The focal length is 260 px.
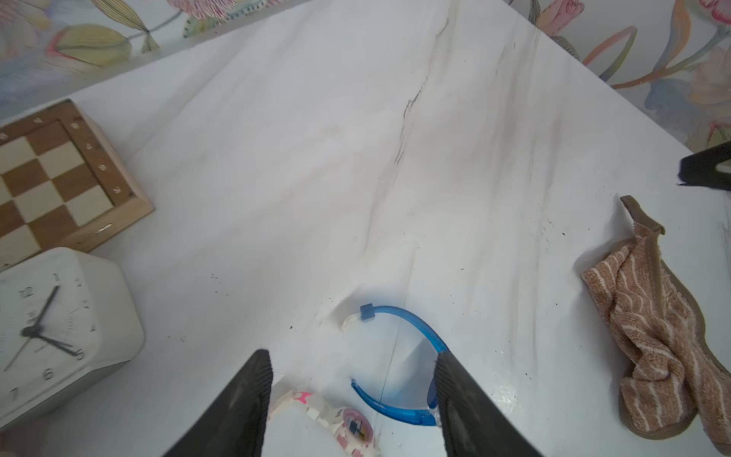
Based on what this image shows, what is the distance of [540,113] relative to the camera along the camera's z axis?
1.127 feet

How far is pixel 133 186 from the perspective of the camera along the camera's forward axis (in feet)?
0.726

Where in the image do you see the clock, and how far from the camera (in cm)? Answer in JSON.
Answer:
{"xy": [59, 328], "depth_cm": 16.7}

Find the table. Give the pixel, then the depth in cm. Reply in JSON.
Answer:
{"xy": [356, 158], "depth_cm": 28.2}

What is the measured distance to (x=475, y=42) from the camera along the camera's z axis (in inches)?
14.93

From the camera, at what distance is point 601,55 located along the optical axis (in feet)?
1.399

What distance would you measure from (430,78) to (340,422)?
0.366m

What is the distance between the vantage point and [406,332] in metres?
0.225

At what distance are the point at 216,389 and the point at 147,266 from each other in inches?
4.49

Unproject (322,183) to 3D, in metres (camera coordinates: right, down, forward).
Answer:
(-0.041, -0.038, 0.266)

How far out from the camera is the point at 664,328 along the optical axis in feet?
0.678

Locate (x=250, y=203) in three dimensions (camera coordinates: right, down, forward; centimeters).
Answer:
(-10.8, -1.8, 25.0)

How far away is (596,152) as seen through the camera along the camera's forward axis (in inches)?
13.02

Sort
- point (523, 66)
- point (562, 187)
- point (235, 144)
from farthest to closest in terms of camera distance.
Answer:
1. point (523, 66)
2. point (562, 187)
3. point (235, 144)

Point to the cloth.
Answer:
[657, 316]

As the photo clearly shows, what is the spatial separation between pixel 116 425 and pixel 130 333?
5.7 centimetres

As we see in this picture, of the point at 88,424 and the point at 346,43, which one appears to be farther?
the point at 346,43

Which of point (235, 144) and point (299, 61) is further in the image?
point (299, 61)

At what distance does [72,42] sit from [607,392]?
636mm

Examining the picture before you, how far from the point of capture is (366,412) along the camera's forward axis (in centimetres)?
20.2
